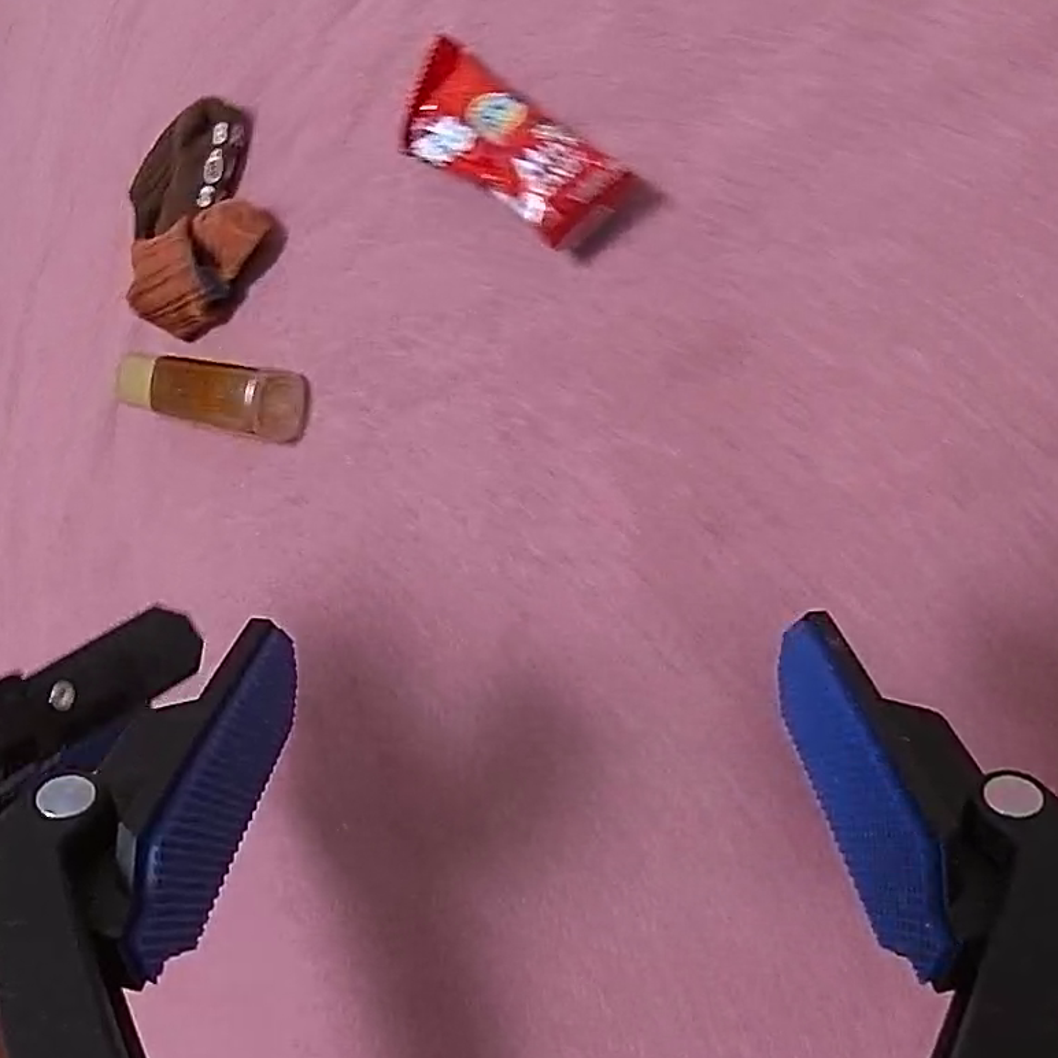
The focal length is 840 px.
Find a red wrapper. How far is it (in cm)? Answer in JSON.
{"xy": [514, 144], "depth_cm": 27.5}
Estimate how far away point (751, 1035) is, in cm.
21.6
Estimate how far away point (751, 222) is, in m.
0.253
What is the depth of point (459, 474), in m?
0.305
